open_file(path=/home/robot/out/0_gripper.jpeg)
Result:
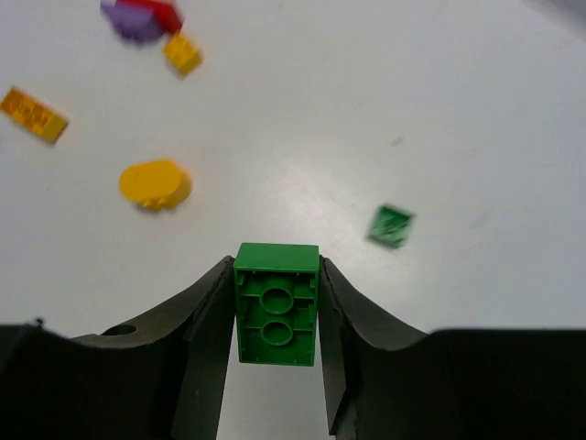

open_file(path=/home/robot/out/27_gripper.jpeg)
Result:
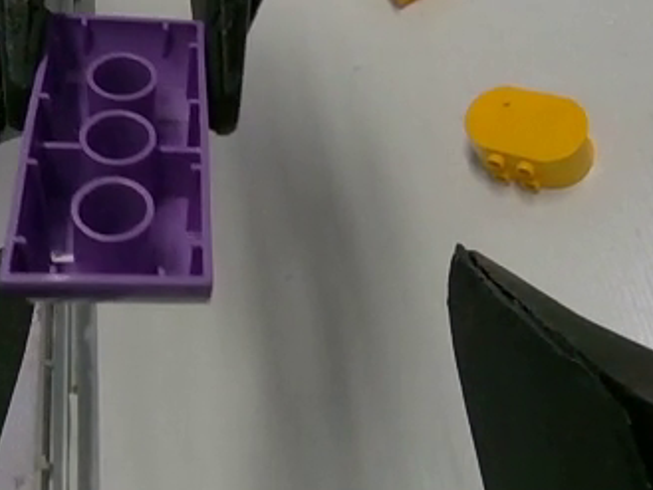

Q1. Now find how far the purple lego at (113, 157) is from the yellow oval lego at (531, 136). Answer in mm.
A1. 296

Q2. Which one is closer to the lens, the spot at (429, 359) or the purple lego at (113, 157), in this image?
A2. purple lego at (113, 157)

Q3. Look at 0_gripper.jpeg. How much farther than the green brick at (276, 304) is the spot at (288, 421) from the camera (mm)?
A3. 192

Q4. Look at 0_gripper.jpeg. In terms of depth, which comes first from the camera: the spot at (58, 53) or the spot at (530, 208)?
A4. spot at (530, 208)

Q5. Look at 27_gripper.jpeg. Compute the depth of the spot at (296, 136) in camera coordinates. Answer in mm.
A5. 495

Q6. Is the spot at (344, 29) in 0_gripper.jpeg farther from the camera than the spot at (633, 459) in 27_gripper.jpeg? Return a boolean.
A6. True

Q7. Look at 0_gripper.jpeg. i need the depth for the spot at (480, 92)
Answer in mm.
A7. 368

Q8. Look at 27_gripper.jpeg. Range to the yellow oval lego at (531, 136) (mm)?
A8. 399

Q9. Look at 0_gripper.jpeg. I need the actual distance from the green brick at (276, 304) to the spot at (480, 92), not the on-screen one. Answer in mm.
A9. 349

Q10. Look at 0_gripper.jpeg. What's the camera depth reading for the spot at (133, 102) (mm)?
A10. 399

